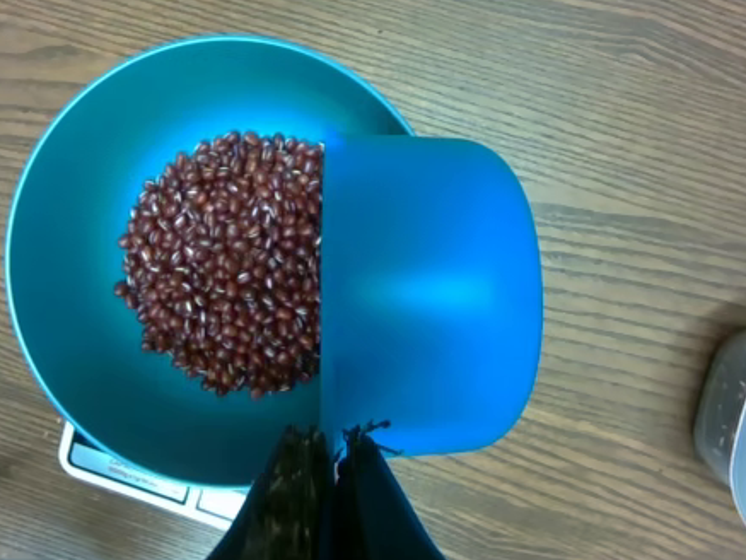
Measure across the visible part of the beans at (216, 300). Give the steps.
Real span ≈ 11.8 cm
Opposite edges: (215, 391), (220, 137)
Span in pixels = √((220 − 215)² + (391 − 137)²) = 254 px
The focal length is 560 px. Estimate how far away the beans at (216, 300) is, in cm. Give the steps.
Distance = focal length × real span / span in pixels = 560 × 11.8 / 254 = 26.0 cm
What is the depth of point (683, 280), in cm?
29.9
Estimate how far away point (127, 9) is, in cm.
30.5
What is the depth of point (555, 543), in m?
0.303
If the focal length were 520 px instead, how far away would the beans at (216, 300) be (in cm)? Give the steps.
Distance = focal length × real span / span in pixels = 520 × 11.8 / 254 = 24.2 cm
